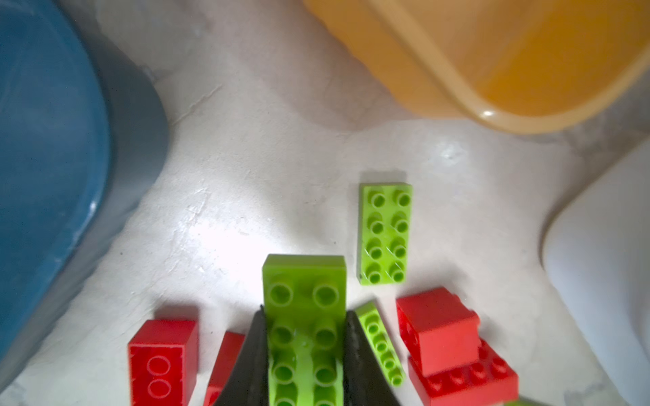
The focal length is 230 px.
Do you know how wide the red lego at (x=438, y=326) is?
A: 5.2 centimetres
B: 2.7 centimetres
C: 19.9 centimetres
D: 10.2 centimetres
A
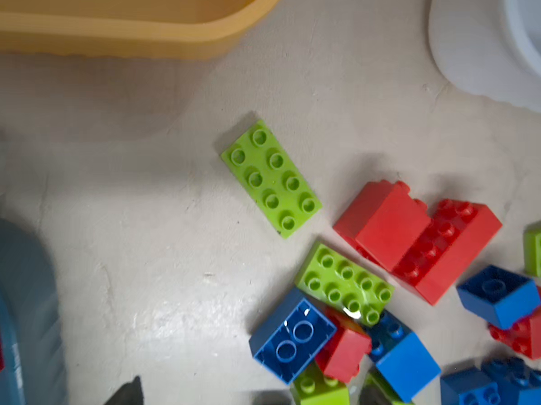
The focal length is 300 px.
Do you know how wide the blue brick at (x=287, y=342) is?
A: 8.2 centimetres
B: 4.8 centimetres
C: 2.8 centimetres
B
